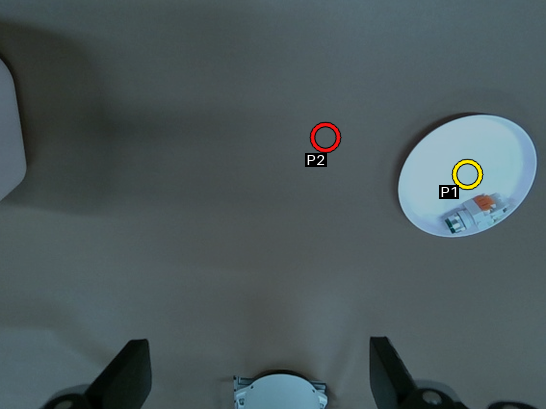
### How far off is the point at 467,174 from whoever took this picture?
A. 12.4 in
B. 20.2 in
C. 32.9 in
B.

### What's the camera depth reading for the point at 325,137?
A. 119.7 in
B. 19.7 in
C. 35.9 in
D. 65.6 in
B.

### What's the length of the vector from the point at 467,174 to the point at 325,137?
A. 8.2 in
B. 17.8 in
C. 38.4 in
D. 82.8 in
A.

